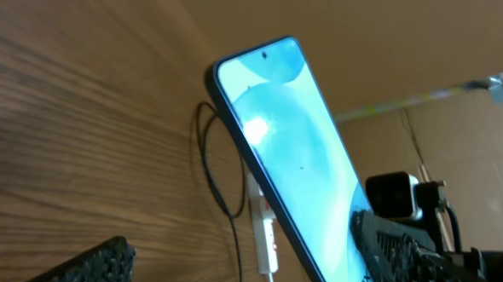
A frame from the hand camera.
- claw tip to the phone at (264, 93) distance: 67 mm
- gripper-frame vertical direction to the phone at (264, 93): up
